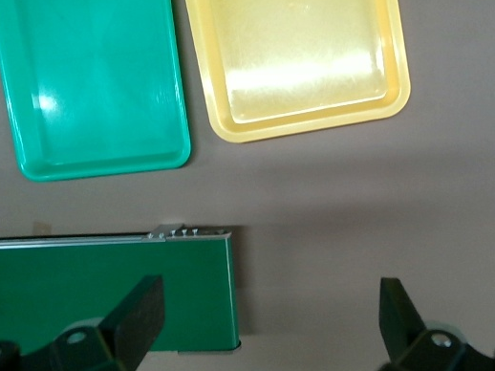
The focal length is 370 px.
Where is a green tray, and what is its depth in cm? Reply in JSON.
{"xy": [83, 25], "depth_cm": 51.3}
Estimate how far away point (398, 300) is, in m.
0.13
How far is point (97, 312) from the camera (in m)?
0.48
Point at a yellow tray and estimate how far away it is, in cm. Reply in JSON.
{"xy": [293, 9], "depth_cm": 49.2}
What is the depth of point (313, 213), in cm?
52.1
